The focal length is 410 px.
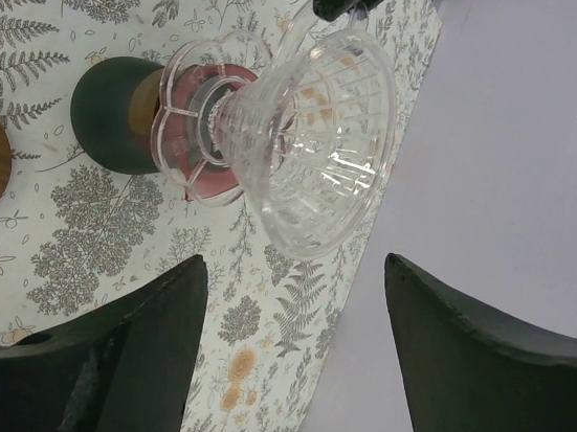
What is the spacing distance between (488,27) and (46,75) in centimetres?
62.2

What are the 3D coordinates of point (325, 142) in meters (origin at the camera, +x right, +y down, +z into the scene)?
(0.021, -0.041, 0.231)

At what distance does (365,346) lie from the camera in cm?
59.8

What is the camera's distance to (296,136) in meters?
0.232

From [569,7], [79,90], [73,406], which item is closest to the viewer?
[73,406]

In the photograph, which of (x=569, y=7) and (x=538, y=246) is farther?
(x=569, y=7)

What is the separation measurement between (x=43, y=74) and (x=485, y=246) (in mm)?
517

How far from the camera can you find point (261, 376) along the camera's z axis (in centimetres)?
52.3

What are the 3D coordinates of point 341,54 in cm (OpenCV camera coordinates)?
(2.5, -7.5, 18.8)

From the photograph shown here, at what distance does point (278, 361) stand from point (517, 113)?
0.473 metres

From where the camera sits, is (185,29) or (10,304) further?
(185,29)

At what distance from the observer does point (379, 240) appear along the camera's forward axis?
0.635 metres

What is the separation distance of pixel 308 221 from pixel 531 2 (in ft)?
2.020

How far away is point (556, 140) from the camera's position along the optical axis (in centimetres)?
51.8

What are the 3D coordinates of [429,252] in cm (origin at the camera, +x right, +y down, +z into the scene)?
(20.2, 5.2, 58.1)

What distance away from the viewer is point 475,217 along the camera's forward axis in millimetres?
555

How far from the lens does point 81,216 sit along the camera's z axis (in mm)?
320

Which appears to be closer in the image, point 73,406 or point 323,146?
point 73,406

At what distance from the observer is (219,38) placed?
37.5cm

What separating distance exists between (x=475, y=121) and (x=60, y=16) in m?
0.534

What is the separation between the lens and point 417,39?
2.069ft

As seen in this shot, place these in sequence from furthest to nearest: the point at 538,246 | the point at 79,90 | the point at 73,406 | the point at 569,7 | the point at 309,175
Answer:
the point at 569,7
the point at 538,246
the point at 79,90
the point at 309,175
the point at 73,406

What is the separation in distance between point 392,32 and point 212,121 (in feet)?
1.487
